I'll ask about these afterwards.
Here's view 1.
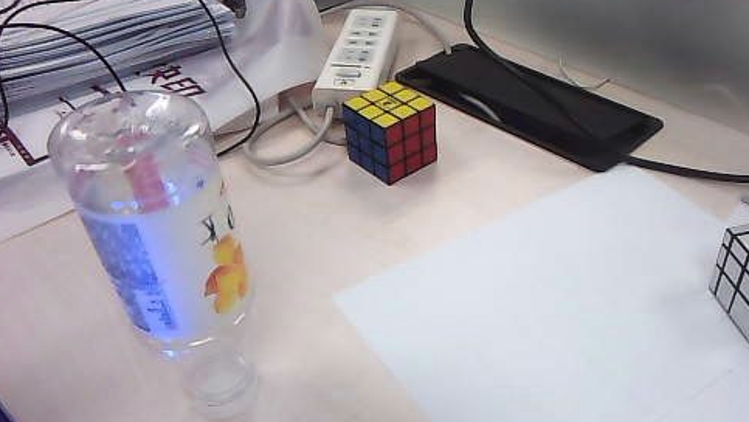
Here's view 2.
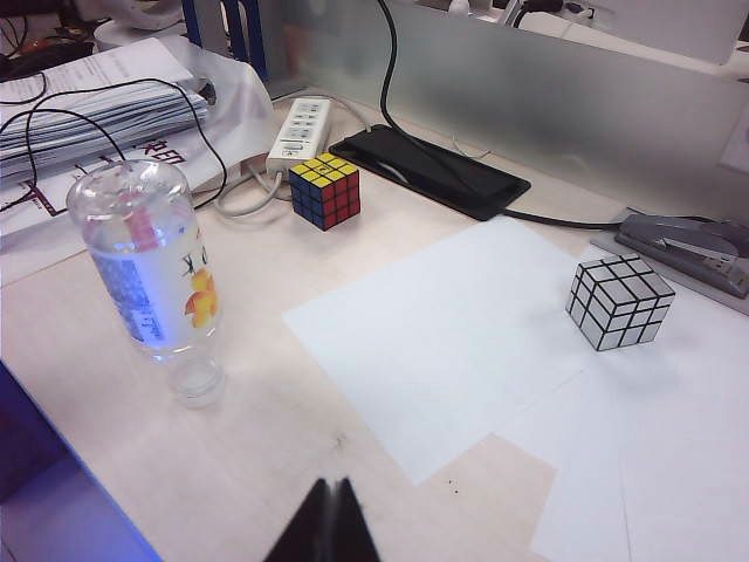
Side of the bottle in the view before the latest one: left.
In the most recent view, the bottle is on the left.
